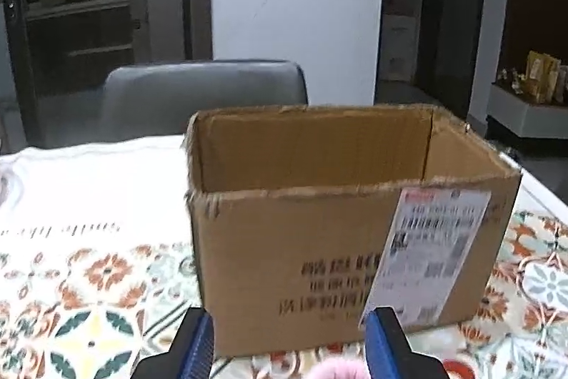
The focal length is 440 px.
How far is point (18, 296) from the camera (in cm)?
37.4
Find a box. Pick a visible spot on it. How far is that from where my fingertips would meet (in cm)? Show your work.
Where the fingertips would meet: pixel (288, 322), depth ≈ 13.1 cm
Box: pixel (296, 197), depth ≈ 25.5 cm
Ahead = object depth − fingertip depth = 25.5 − 13.1 = 12.4 cm
Right of the fingertips ≈ 0.4 cm
Down from the fingertips ≈ -4.1 cm
Straight-line distance = √(ahead² + right² + down²) = √(12.4² + 0.4² + (-4.1)²) = 13.1 cm
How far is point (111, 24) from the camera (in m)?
2.919
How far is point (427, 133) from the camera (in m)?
0.409
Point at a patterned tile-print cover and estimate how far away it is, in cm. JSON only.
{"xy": [554, 329], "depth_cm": 34.8}
